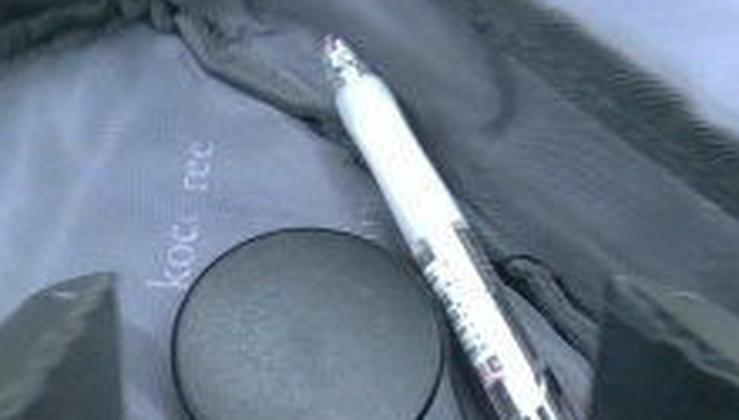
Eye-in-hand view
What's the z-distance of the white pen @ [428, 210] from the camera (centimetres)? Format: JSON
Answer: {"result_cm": 14.2}
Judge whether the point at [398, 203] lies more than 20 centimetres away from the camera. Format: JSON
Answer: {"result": false}
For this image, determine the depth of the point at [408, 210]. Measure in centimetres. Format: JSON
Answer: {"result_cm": 14.4}
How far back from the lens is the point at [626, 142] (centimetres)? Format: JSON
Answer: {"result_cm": 13.0}
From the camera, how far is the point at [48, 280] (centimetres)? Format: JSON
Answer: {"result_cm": 14.1}
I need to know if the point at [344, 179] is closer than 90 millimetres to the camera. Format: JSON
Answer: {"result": false}
